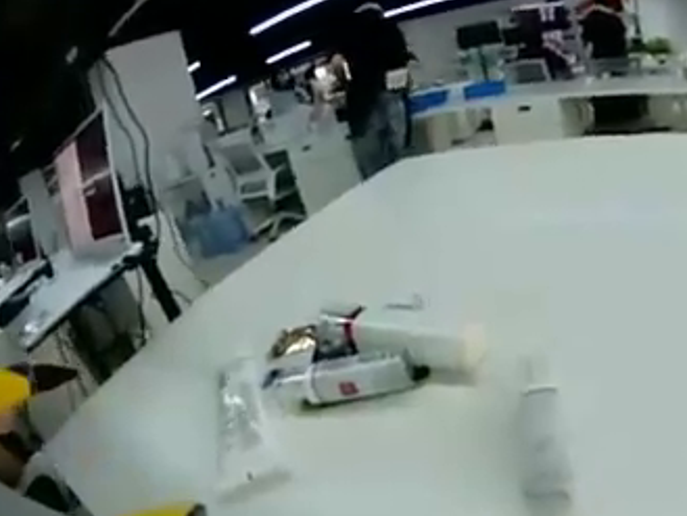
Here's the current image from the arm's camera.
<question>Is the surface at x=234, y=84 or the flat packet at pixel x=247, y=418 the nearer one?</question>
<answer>flat packet at pixel x=247, y=418</answer>
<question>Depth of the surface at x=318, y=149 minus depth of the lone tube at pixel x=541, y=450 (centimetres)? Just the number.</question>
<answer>282.5</answer>
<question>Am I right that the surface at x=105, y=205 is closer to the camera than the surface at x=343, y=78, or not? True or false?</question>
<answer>True.</answer>
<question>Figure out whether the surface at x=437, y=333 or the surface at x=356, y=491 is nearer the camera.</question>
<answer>surface at x=356, y=491</answer>
